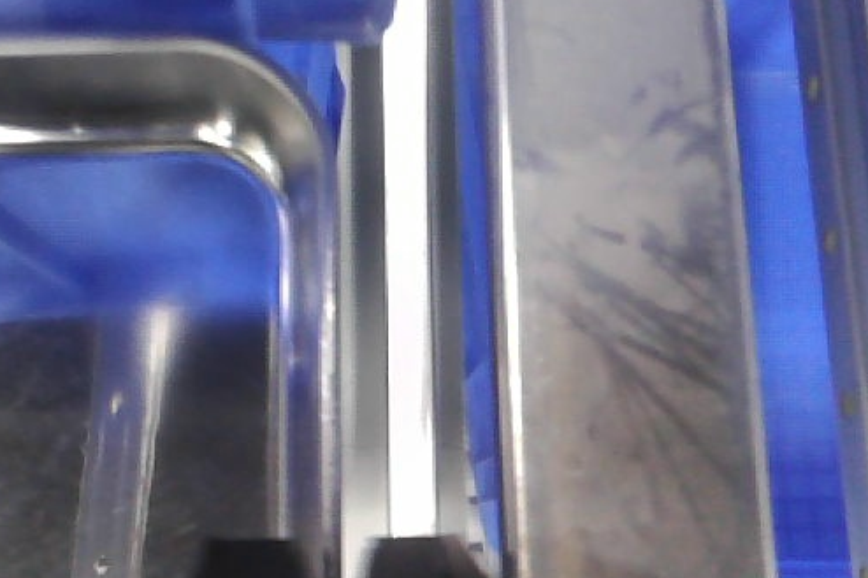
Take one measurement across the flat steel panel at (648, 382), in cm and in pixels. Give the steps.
Actual size ≈ 3.5 cm
Endpoints: (505, 396), (753, 372)
Size in pixels = sqrt((753 - 505)^2 + (396 - 372)^2) = 249 px
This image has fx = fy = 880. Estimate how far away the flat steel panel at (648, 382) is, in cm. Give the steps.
Distance from the camera = focal length * actual size / size in pixels = 880 * 3.5 / 249 = 12.4 cm
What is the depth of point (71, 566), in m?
0.160
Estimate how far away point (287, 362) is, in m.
0.150
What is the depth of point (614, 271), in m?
0.124
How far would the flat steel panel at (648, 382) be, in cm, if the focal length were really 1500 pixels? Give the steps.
Distance from the camera = focal length * actual size / size in pixels = 1500 * 3.5 / 249 = 21.1 cm
